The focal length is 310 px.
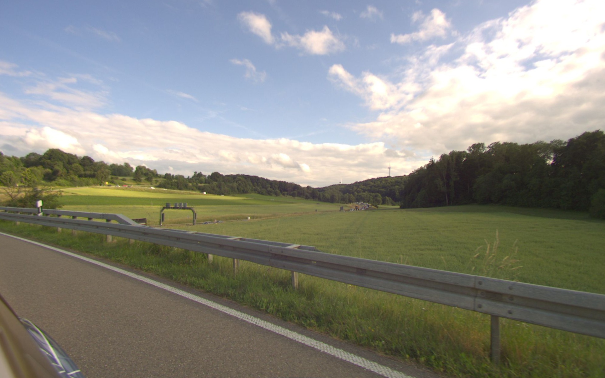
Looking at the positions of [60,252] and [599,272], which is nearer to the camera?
[60,252]

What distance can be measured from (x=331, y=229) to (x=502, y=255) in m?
34.2

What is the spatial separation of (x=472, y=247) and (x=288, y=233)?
29150 mm

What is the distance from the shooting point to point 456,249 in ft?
132

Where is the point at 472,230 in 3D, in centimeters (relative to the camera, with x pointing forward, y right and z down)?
(6175, 3434, 816)

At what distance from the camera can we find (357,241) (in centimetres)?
4686

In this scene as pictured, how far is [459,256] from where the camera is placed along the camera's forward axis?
35273 mm

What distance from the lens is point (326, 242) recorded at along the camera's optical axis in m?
47.7

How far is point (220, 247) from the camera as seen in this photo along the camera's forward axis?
141ft

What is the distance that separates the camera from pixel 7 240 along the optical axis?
1047cm

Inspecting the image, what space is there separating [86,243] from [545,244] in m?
53.8

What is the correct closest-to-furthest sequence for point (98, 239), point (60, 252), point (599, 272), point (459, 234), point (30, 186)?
point (60, 252)
point (98, 239)
point (599, 272)
point (30, 186)
point (459, 234)

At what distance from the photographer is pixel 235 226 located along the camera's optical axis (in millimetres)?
79550

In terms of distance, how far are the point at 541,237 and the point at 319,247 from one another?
38470 mm

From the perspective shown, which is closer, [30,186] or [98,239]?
[98,239]

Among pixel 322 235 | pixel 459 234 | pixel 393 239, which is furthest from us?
pixel 459 234

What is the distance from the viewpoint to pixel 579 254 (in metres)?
36.3

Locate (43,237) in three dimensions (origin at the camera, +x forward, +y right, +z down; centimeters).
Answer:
(1045, -846, 160)

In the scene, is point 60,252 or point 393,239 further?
point 393,239

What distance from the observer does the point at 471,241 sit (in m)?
47.5

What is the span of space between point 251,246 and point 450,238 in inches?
1224

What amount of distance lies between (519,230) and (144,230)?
74.2 meters

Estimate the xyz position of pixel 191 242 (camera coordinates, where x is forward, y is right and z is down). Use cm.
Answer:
(4732, -1606, 792)
